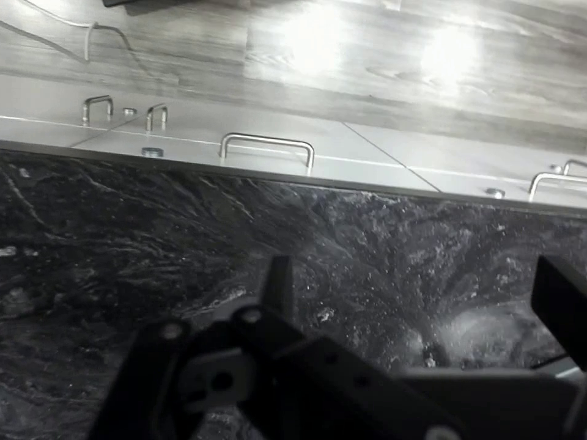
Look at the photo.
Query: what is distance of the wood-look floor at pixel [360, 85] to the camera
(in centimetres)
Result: Roughly 126.4 cm
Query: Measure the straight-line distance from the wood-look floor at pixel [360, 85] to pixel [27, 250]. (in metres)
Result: Roughly 1.035 m
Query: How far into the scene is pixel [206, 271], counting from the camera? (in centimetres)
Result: Roughly 43.0 cm
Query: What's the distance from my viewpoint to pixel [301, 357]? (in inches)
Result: Roughly 3.6 in
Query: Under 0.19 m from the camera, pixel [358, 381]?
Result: Yes
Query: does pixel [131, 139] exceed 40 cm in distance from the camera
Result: Yes
